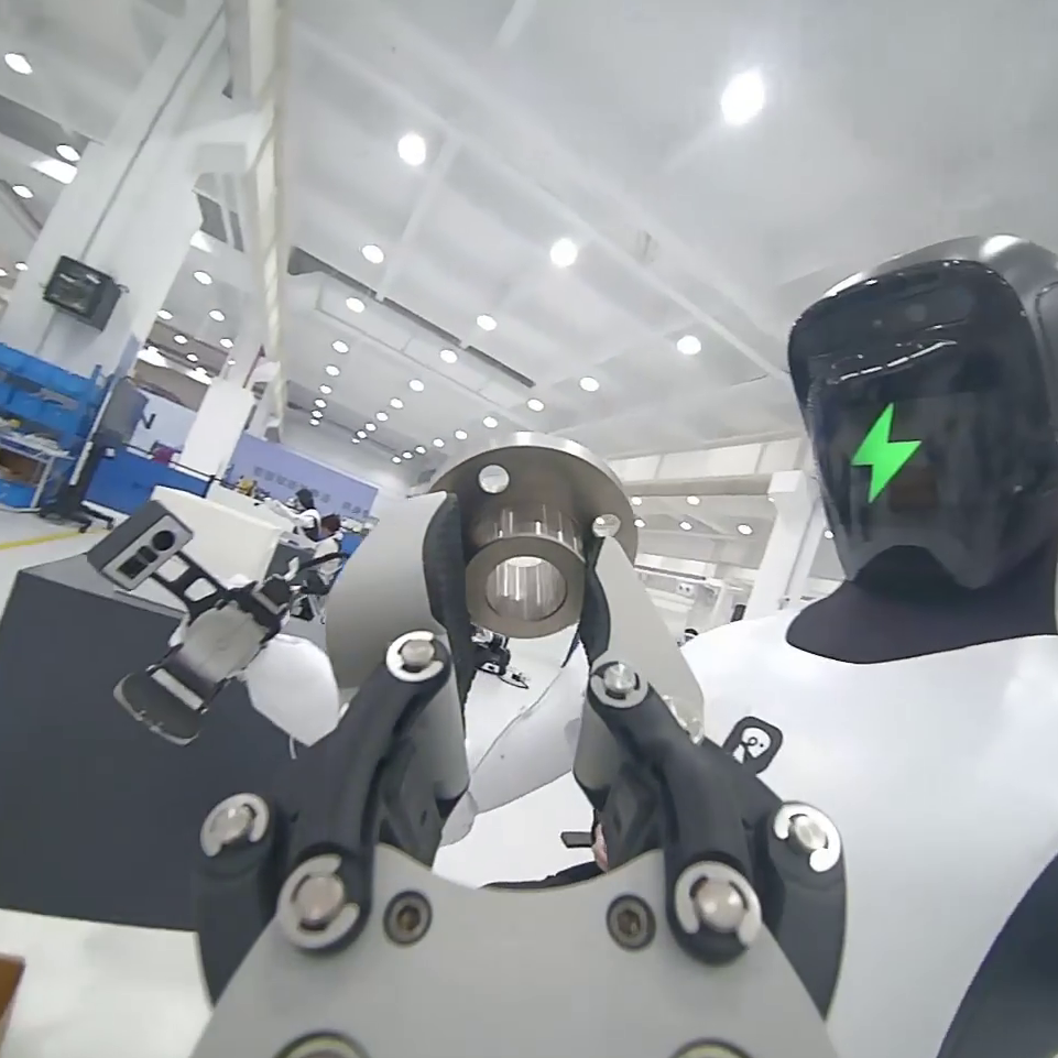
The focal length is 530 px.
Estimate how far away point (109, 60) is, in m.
4.551
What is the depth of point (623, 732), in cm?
8.2
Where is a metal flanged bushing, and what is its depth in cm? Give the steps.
Location: (533, 498)
Edge pixels: (512, 436), (570, 626)
Apparent size = sqrt((570 - 512)**2 + (626 - 436)**2) = 199 px
Actual size ~ 5.0 cm
Depth = focal length * actual size / apparent size = 530 * 5.0 / 199 = 13.3 cm
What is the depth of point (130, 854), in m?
1.063
